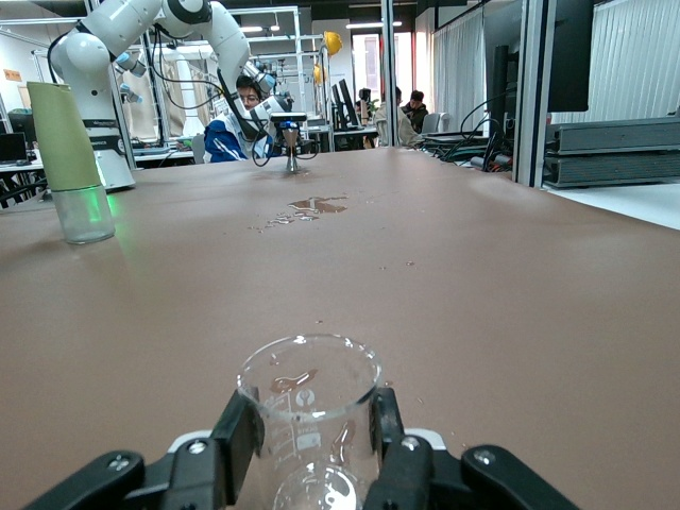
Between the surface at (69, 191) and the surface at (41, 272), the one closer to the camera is the surface at (41, 272).
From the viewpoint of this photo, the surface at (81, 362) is 31 centimetres away.
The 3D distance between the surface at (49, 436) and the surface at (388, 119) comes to 178 centimetres.
